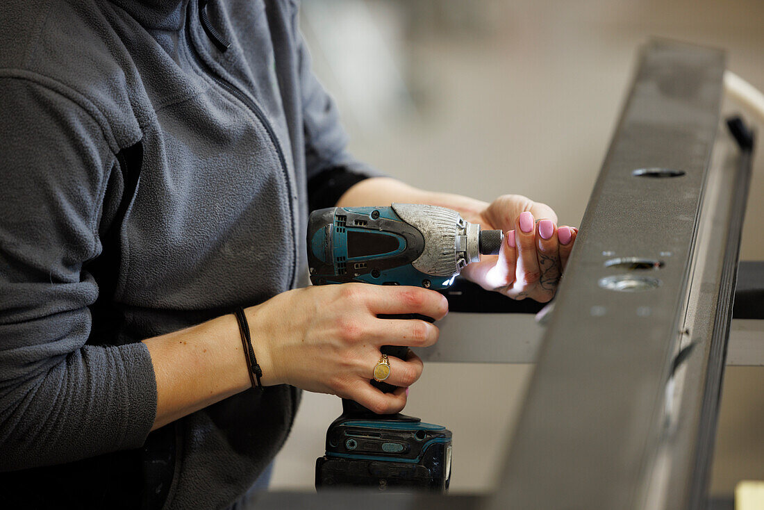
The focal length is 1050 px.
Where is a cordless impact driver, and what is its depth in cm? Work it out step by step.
Location: (389, 263)
Opposite edges: (380, 488), (399, 203)
Size in the image = sqrt((399 - 380)**2 + (488 - 203)**2) = 286 px
Physical size ~ 22.4 cm
Distance from the camera = focal length * physical size / size in the image = 1050 * 22.4 / 286 = 82.2 cm
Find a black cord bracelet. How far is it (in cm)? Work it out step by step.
Location: (248, 349)
Opposite edges: (238, 308), (259, 389)
Size in the image = sqrt((259 - 238)**2 + (389 - 308)**2) = 84 px
Physical size ~ 6.5 cm
Distance from the camera = focal length * physical size / size in the image = 1050 * 6.5 / 84 = 81.2 cm
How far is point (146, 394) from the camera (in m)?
0.775
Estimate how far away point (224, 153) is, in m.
0.835
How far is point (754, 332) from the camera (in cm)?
83.1
